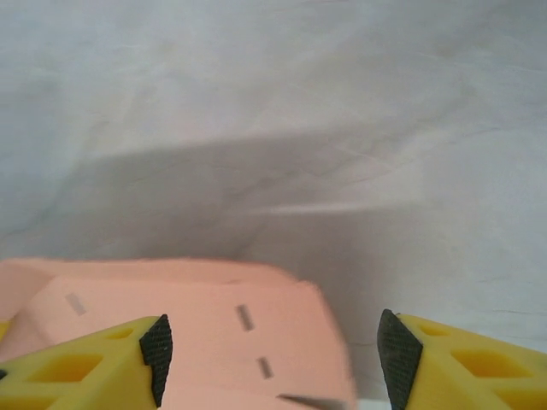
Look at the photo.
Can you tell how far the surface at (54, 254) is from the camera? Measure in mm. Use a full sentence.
In camera coordinates, the surface at (54, 254) has a depth of 340 millimetres.
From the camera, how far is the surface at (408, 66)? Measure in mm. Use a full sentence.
Looking through the camera, the surface at (408, 66) is about 175 millimetres away.
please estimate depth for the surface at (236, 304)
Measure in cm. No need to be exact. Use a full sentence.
From the lens, the surface at (236, 304) is about 22 centimetres away.
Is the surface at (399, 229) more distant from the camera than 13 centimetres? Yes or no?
Yes
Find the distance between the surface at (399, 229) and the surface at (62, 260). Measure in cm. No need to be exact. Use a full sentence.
The real-world distance between the surface at (399, 229) and the surface at (62, 260) is approximately 32 centimetres.
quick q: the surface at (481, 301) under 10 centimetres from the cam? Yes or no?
No
